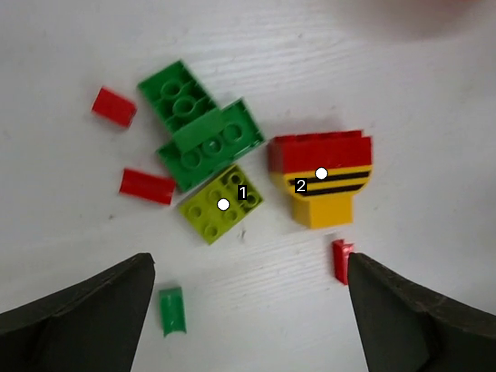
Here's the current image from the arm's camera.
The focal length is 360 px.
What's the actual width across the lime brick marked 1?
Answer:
0.031 m
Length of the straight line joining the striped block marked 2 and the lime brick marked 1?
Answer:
0.066 m
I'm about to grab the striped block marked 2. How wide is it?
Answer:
0.063 m
